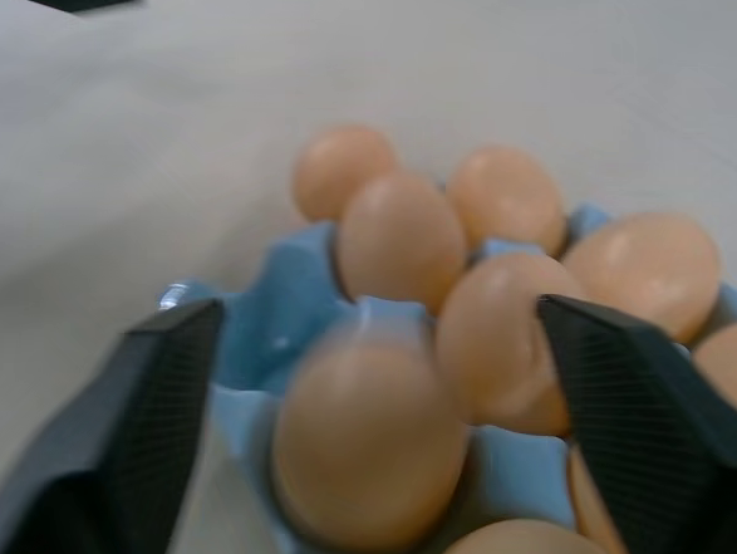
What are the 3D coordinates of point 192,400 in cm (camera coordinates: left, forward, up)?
(2.9, 8.2, -2.0)

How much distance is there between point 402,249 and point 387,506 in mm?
75

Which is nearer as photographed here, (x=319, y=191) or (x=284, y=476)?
(x=284, y=476)

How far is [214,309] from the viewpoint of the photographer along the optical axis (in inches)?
3.73

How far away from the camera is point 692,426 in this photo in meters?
0.062

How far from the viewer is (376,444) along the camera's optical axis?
0.101 metres

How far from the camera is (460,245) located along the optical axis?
0.159 meters

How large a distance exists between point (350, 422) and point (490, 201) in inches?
4.05

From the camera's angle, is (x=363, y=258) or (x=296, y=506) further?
(x=363, y=258)

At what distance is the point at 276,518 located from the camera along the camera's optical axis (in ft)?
0.358

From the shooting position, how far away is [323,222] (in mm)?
172

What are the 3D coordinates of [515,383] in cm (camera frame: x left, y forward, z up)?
(-3.5, 12.0, -2.5)

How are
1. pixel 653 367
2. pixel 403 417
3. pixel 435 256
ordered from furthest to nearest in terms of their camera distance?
pixel 435 256 → pixel 403 417 → pixel 653 367

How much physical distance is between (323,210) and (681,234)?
0.116 meters

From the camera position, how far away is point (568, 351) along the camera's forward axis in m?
0.092

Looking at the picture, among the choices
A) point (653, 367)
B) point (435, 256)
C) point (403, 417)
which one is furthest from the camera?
point (435, 256)

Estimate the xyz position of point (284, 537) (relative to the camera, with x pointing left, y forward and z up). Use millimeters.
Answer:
(19, 109, -57)

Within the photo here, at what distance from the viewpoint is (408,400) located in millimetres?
106

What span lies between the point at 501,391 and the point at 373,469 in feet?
0.126

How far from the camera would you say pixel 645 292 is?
14.4 cm

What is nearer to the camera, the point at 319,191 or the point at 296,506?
the point at 296,506

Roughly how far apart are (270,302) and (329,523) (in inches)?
2.90

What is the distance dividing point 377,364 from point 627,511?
0.054 metres
